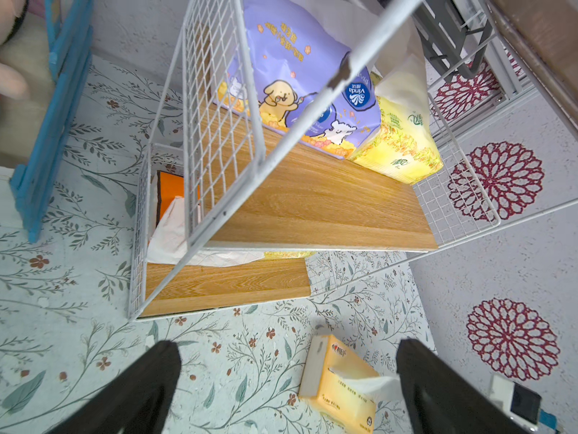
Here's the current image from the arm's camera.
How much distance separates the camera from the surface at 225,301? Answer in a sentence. That's 0.364 m.
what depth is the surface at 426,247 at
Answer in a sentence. The surface at 426,247 sits about 0.277 m away.
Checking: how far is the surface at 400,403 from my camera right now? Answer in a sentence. I'd say 0.510 m.
